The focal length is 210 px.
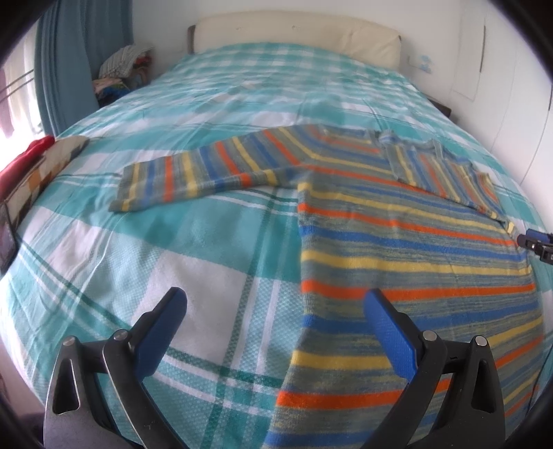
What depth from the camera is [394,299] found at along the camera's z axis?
0.445ft

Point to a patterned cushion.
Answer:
(40,164)

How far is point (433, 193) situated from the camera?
0.734 feet

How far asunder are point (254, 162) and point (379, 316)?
21.9cm

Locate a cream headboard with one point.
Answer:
[294, 31]

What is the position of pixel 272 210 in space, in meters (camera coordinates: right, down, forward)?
(-0.001, -0.017, 0.202)

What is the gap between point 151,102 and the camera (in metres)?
0.564

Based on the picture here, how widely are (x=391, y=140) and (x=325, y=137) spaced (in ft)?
0.411

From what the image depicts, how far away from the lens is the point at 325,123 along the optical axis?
0.348m

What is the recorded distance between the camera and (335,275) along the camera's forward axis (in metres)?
0.151

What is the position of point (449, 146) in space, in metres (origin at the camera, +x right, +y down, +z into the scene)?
(0.403, -0.190, 0.340)

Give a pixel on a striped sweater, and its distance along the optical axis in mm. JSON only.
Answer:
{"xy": [397, 241], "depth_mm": 172}

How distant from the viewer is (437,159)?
0.284 m

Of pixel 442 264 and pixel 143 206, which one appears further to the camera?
pixel 143 206

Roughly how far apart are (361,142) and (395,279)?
24.1 cm

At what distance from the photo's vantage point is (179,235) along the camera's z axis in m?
0.176

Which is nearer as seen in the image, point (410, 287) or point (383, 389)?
point (383, 389)

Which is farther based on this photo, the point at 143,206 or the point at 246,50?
the point at 246,50

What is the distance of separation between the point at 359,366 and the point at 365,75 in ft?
4.632

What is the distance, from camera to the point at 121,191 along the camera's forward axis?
218mm
